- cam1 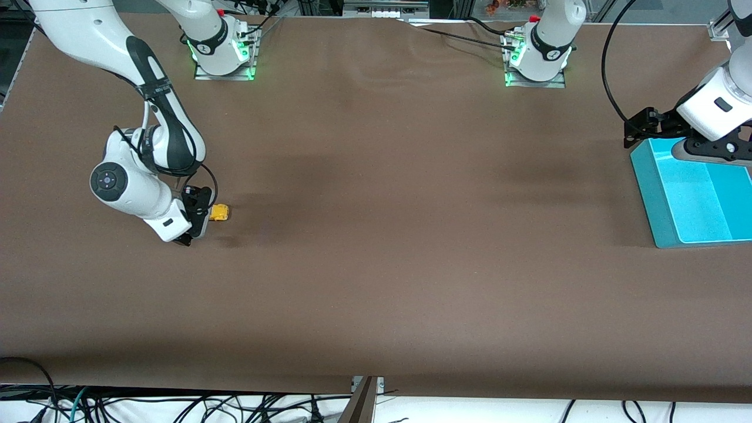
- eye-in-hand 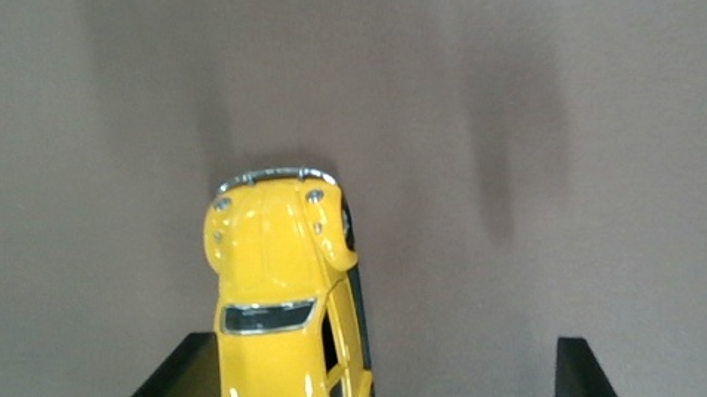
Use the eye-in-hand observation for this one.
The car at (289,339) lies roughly 3.0 cm from the fingertips.
